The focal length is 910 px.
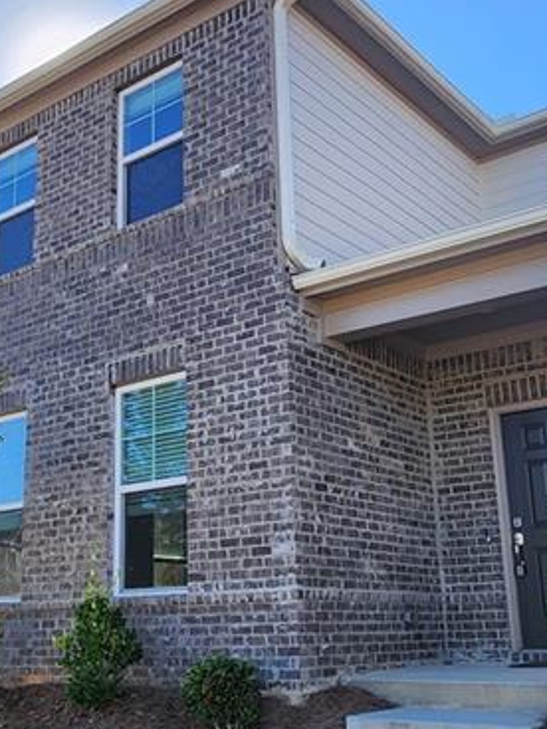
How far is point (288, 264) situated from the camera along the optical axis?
25.6 feet

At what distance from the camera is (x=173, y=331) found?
822 centimetres

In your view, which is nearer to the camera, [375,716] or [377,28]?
[375,716]

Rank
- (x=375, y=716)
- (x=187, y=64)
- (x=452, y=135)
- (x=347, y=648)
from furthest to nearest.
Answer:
(x=452, y=135) → (x=187, y=64) → (x=347, y=648) → (x=375, y=716)

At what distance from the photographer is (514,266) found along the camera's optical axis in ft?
23.6

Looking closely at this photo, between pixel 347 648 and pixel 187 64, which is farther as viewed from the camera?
pixel 187 64

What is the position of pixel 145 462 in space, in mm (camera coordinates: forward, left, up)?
(8260, 1178, -902)

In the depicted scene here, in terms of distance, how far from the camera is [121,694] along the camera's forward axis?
7.37 meters

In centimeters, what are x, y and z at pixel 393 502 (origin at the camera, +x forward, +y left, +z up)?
(835, -109, -126)

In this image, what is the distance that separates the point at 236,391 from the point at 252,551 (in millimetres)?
1349

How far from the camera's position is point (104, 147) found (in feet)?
30.8

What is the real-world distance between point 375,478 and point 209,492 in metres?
1.56

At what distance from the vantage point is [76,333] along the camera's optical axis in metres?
9.04

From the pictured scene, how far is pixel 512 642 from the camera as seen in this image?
8.27 metres

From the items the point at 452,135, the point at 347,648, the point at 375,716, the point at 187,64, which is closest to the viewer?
the point at 375,716

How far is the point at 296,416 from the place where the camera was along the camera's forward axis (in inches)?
291

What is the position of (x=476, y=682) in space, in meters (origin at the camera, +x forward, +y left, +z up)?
(6.29, -1.39, -2.18)

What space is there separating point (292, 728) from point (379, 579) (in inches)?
74.8

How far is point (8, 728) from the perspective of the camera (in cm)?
724

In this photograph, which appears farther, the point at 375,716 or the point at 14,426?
the point at 14,426

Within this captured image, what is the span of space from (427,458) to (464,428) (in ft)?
1.53

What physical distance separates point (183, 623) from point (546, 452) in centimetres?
373

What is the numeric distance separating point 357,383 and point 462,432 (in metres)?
1.40
